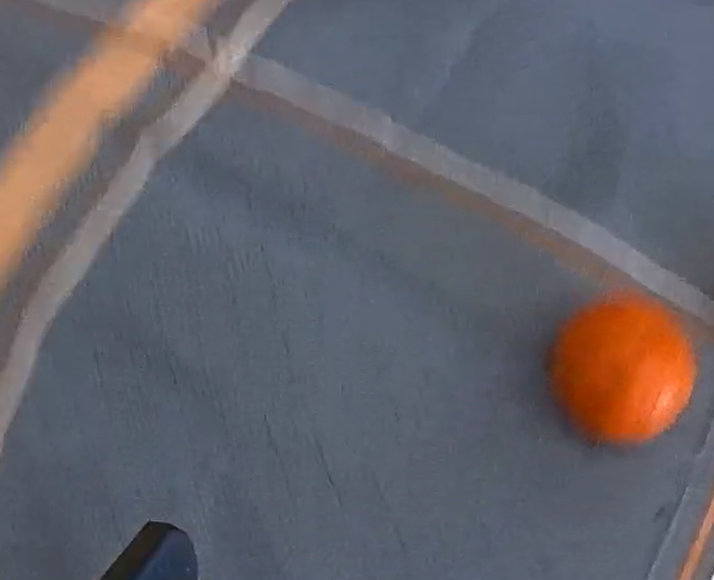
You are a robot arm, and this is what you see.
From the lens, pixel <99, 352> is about 0.170m away.
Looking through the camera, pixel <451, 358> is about 0.170m away.
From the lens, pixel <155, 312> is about 0.174m away.
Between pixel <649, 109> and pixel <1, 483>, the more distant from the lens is pixel <649, 109>.
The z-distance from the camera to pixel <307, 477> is 0.159m.
